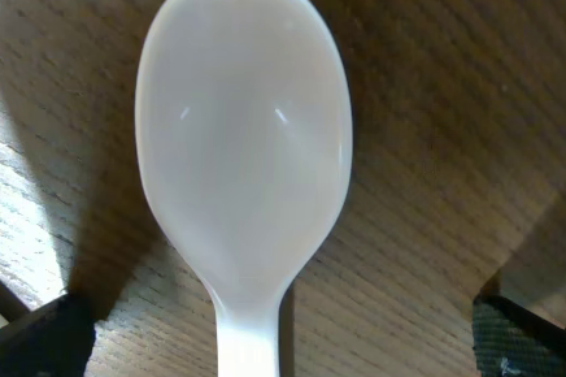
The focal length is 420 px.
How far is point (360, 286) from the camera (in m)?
0.09
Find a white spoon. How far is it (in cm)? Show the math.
Location: (243, 111)
Edges: (143, 183), (347, 183)
Span in the image = 347 - 143 = 204 px
Actual span ≈ 3.6 cm
Distance from the camera = focal length × actual span / span in the image = 420 × 3.6 / 204 = 7.4 cm
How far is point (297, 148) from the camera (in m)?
0.07
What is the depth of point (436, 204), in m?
0.08
